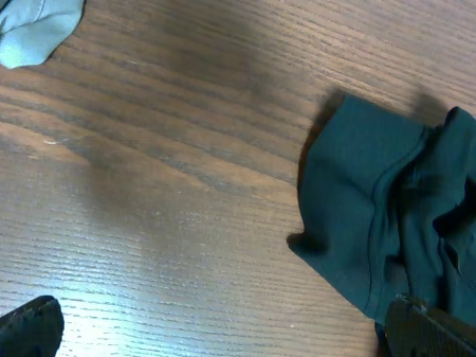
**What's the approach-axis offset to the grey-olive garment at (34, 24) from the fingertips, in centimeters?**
14.0

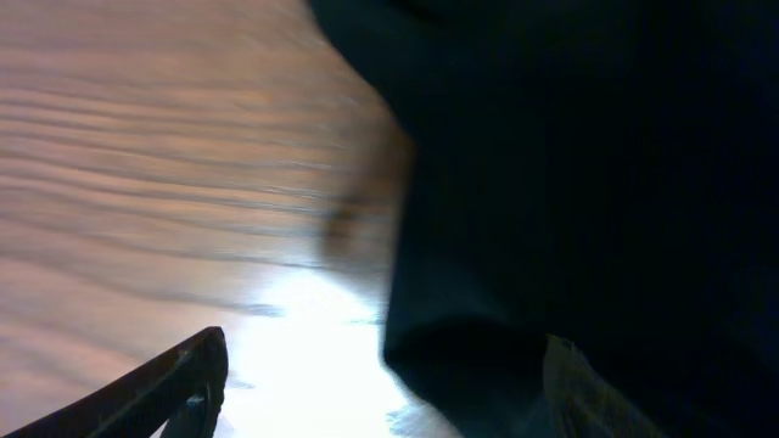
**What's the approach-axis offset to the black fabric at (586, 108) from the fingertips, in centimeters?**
4.1

